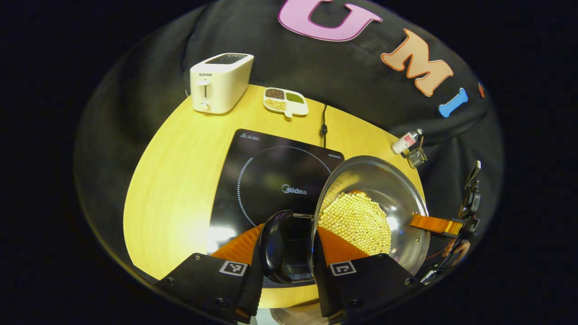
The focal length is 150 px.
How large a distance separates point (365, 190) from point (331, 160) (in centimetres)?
12.5

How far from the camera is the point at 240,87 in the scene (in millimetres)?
341

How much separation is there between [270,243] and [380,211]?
22.1 centimetres

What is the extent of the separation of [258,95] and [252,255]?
0.513 m

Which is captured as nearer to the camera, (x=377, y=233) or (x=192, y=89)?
(x=377, y=233)

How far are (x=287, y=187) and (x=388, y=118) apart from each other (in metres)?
0.634

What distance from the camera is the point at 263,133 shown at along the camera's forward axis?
11.91 inches

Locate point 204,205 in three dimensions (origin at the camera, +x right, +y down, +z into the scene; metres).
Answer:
(-0.162, 0.084, 0.231)

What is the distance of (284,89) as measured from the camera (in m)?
0.485

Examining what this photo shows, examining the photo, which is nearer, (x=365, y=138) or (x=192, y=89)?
(x=192, y=89)

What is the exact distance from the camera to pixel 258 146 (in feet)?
0.930

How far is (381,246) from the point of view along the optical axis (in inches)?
6.81

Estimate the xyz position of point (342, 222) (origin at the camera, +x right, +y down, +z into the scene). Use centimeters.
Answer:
(7.7, 9.4, 18.5)

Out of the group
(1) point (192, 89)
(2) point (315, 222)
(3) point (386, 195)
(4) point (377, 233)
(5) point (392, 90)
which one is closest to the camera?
(2) point (315, 222)

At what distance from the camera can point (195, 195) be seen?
234 mm

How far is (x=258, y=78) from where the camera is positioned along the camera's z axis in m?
0.437

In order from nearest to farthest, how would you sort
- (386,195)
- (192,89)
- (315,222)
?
(315,222) < (386,195) < (192,89)

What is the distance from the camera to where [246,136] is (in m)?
0.289

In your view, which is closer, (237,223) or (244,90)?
(237,223)

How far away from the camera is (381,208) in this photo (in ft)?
0.725

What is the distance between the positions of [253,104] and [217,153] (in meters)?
0.231

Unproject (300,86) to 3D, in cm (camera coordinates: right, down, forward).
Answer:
(4.1, -33.8, 46.7)
